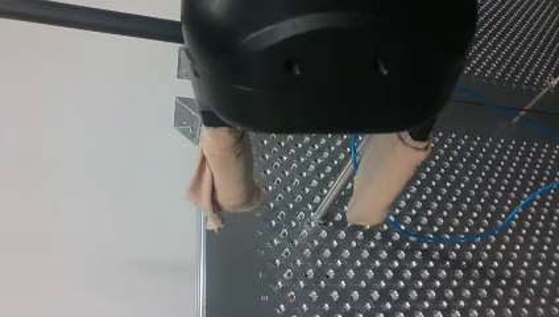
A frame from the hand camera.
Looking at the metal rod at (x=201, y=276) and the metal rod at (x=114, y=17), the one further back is the metal rod at (x=114, y=17).
